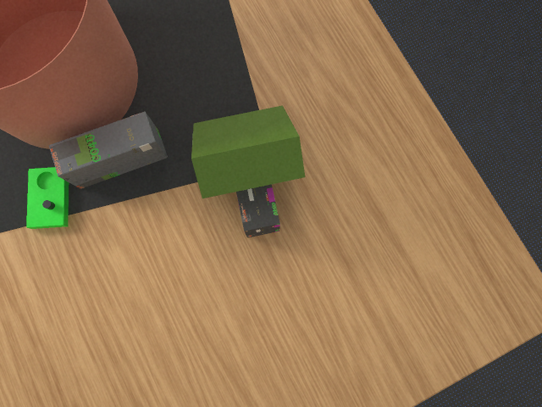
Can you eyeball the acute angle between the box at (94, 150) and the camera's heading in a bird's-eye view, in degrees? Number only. 71
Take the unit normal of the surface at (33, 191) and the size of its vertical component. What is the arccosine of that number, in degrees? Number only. 0
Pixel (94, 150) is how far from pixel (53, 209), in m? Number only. 0.103
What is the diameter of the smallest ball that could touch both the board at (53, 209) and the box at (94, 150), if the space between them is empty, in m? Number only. 0.007
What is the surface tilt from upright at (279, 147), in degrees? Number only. 50
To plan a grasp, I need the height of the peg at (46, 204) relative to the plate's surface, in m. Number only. 0.011
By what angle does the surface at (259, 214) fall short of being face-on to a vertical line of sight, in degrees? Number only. 0
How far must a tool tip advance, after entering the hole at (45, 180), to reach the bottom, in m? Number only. 0.006
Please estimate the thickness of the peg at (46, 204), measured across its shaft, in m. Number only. 0.010
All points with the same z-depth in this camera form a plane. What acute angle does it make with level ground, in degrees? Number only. 11
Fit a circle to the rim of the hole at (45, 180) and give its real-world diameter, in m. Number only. 0.023
